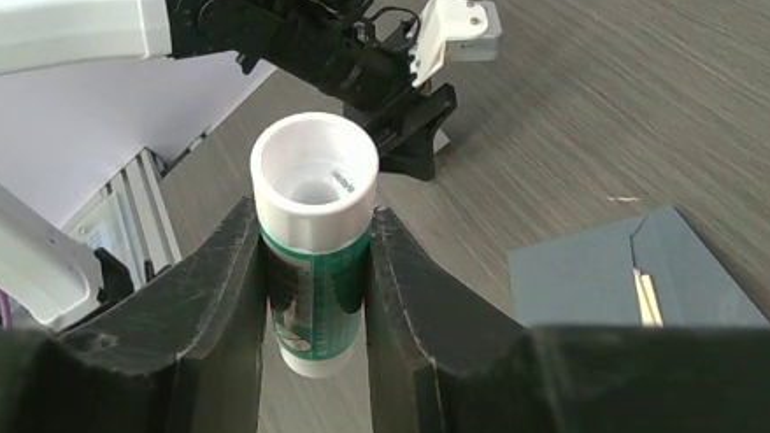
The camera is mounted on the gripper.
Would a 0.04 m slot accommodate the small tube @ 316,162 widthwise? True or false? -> true
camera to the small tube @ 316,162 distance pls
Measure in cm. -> 11.4 cm
